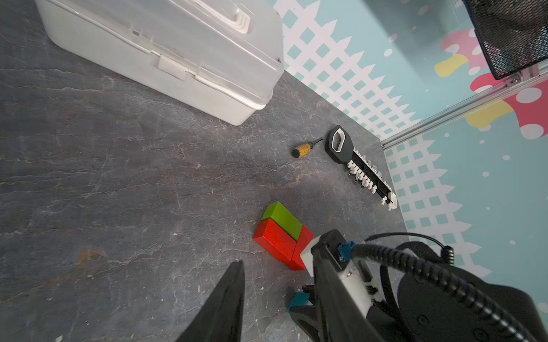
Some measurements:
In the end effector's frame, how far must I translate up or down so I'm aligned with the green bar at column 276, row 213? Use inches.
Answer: The TCP, moving up or down in the tool frame to center on the green bar at column 276, row 213, needs to go 4.2 inches down.
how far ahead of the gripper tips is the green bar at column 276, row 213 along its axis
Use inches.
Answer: For the fingertips to be even with the green bar at column 276, row 213, the arm must advance 6.8 inches.
